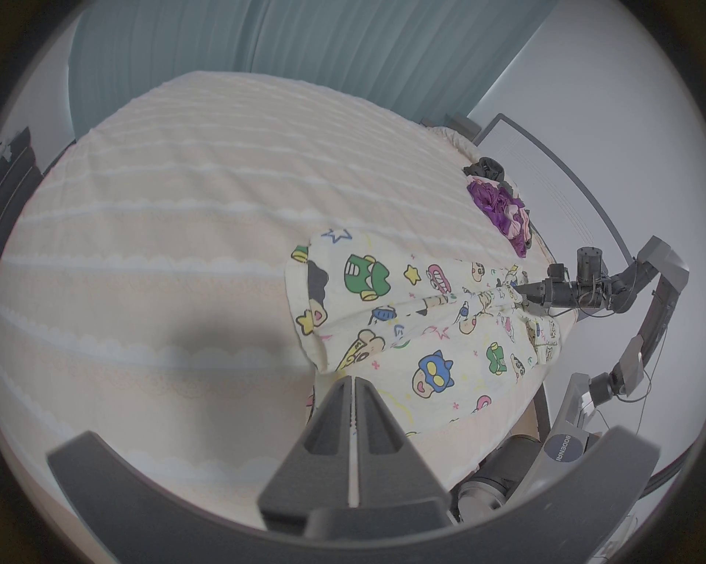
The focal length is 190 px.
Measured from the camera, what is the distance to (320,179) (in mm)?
255

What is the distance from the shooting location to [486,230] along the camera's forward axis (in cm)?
44.2

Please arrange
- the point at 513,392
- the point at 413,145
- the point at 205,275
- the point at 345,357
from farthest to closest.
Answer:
the point at 413,145 > the point at 513,392 > the point at 205,275 > the point at 345,357

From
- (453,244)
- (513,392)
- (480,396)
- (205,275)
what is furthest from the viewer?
(453,244)

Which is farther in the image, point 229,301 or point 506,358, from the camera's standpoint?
point 506,358

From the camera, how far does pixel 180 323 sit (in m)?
0.110

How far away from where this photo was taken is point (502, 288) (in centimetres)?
27.4

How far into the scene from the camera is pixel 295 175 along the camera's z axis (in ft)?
0.781

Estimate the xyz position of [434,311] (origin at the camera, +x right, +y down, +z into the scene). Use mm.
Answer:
(75, 27, 164)

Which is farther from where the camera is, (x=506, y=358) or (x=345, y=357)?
(x=506, y=358)

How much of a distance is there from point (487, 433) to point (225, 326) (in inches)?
11.76

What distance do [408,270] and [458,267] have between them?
0.118m

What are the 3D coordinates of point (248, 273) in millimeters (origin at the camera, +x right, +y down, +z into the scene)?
(-89, -8, 151)

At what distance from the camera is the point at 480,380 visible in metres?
0.181

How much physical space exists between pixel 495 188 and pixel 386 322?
2.439 feet

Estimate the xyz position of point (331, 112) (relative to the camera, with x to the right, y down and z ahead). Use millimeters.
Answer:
(-62, -519, 462)

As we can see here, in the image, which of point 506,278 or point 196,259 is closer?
point 196,259

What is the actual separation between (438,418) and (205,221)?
28.9cm

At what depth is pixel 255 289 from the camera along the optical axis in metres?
0.147

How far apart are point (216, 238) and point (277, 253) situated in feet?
0.200

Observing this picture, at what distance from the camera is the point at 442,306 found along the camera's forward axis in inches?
6.77

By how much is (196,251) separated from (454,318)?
25.9 cm

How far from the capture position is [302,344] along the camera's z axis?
5.52 inches
